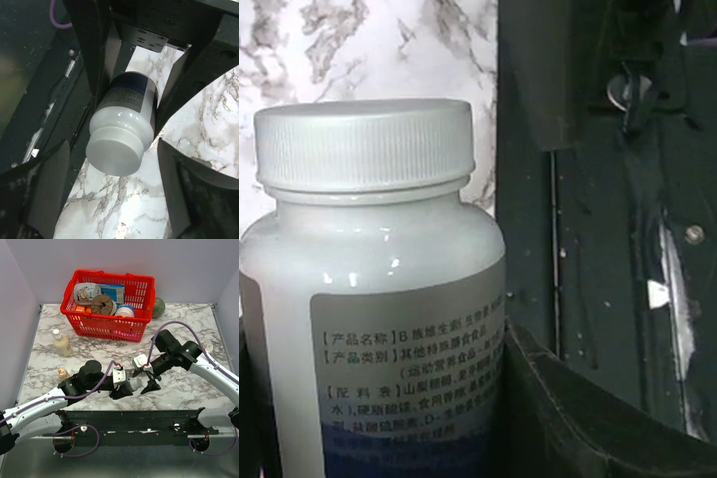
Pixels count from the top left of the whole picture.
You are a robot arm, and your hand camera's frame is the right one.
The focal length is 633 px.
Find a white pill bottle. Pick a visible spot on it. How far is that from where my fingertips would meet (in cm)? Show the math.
Where the fingertips would meet: at (385, 332), depth ≈ 14.9 cm
White pill bottle: at (371, 390), depth ≈ 10.1 cm
Ahead = object depth - fingertip depth = 10.1 - 14.9 = -4.8 cm
Right of the fingertips ≈ 0.0 cm
Down from the fingertips ≈ 0.3 cm
Total distance = √(ahead² + right² + down²) = √((-4.8)² + 0.0² + 0.3²) = 4.8 cm
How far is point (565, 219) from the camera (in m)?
0.36
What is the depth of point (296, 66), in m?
0.41
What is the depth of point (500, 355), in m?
0.12
